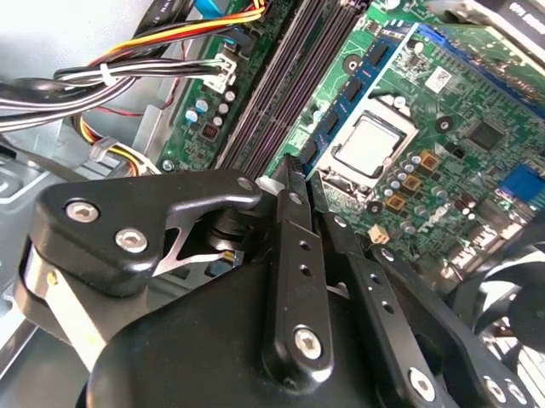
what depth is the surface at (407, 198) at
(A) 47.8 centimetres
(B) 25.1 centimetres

B

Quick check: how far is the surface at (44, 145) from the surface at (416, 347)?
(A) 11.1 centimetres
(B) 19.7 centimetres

B

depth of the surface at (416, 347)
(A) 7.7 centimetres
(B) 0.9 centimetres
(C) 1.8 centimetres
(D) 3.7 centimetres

A

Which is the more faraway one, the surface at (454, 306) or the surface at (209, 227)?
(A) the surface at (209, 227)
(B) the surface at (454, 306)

B

